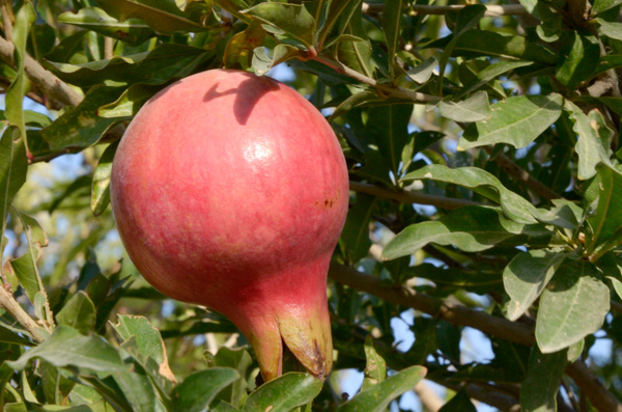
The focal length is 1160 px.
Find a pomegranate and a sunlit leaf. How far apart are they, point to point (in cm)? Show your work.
Pomegranate: pixel (235, 207), depth ≈ 38.6 cm
Sunlit leaf: pixel (514, 121), depth ≈ 45.0 cm
Difference across the image ≈ 10.9 cm
Depth difference = 45.0 - 38.6 = 6.4 cm
Straight-line distance = √(difference across the image² + depth difference²) = √(10.9² + 6.4²) = 12.6 cm
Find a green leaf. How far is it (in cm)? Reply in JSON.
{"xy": [459, 232], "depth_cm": 44.4}
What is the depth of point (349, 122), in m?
0.581
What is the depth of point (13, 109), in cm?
41.1
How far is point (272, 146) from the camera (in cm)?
39.5
